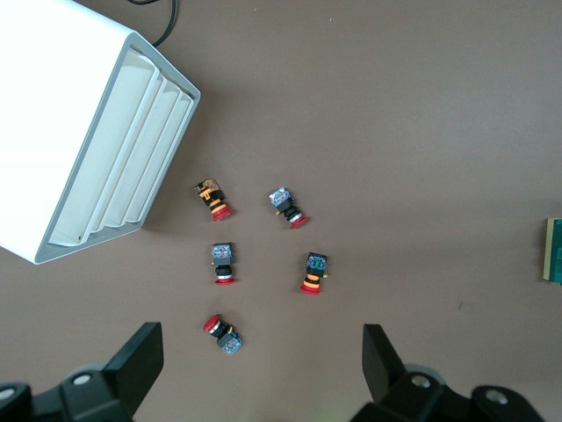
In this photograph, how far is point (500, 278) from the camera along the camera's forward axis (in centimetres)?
66.5

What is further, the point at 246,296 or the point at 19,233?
the point at 246,296

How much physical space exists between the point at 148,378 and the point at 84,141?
31.4cm

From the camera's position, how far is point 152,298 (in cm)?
67.6

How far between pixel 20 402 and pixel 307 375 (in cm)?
66.4

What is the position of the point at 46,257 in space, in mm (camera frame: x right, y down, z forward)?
(-277, 49, 393)

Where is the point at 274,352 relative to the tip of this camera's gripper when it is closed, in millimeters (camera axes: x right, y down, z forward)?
(-9, 214, 521)

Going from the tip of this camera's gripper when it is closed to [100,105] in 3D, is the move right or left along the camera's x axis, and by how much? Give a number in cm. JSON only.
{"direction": "left", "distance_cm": 18.6}

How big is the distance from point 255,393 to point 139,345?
0.65 meters

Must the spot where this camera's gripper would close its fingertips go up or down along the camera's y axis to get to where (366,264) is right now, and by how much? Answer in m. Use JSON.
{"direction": "down", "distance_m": 0.034}

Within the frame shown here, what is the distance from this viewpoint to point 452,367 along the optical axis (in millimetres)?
684

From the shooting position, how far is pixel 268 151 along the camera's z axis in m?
0.64

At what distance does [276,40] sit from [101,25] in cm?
34.9

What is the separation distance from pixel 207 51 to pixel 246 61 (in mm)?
74

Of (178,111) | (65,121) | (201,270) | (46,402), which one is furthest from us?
(201,270)

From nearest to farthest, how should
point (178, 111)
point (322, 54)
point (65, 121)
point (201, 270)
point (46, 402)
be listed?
1. point (46, 402)
2. point (65, 121)
3. point (178, 111)
4. point (322, 54)
5. point (201, 270)

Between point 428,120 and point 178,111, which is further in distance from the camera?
point 428,120

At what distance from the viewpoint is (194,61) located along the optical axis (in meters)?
0.63

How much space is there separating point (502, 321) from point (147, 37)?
878mm

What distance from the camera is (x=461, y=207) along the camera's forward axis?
652 millimetres

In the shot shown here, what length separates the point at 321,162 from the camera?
64.5 centimetres

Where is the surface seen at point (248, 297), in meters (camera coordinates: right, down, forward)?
(-0.069, 0.164, 0.674)

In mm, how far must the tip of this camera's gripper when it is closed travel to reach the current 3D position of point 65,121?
337

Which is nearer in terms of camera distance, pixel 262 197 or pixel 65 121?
pixel 65 121

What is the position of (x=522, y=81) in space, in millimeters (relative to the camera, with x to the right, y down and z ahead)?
(445, -248, 627)

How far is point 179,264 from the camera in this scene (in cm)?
66.8

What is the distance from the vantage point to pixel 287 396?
69.4cm
